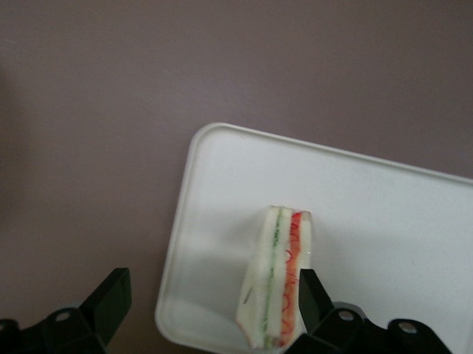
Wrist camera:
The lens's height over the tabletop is 332mm.
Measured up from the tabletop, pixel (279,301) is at 84mm.
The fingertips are 173mm off the tabletop.
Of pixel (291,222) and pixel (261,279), pixel (291,222) is lower.
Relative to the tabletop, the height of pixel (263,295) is 81mm.
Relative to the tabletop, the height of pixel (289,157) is 0mm.
